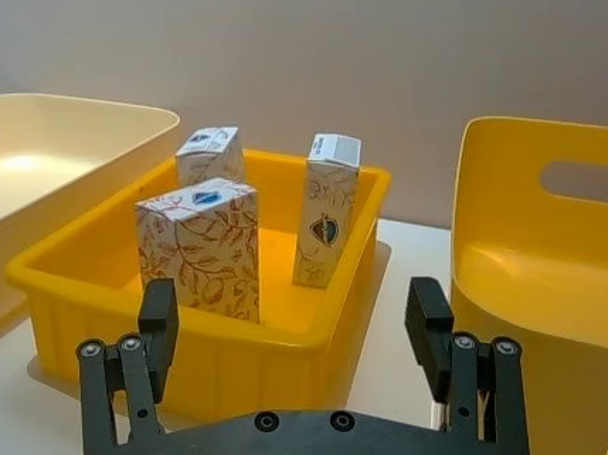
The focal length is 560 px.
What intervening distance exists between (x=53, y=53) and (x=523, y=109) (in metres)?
0.477

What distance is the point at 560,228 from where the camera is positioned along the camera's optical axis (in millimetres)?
462

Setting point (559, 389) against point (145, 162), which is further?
point (145, 162)

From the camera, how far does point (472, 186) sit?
456mm

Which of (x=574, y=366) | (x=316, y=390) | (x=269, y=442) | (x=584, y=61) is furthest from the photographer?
(x=584, y=61)

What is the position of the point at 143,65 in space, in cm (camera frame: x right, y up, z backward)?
(-16.5, 16.6, -55.2)

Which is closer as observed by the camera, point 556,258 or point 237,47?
point 556,258

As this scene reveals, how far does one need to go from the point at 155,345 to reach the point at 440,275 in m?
0.339

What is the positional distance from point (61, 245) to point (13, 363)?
7.8 centimetres

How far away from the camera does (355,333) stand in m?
0.380

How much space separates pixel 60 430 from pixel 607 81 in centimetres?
45.4

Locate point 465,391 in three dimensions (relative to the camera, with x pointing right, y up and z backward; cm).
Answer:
(4.0, -4.1, -14.6)

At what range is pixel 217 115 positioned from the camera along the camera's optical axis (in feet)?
1.814

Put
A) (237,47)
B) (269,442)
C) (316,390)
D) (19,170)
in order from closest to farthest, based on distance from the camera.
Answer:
(269,442) → (316,390) → (237,47) → (19,170)

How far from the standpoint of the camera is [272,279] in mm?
427

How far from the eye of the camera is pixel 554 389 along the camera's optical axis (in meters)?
0.200

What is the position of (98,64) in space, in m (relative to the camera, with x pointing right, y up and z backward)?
(-0.219, 0.173, -0.566)

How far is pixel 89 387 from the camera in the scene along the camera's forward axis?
5.47 inches

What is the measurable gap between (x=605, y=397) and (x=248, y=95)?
41.5 centimetres

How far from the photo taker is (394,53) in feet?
1.572

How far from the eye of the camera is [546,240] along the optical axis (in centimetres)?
46.9

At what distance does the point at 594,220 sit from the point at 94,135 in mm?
486
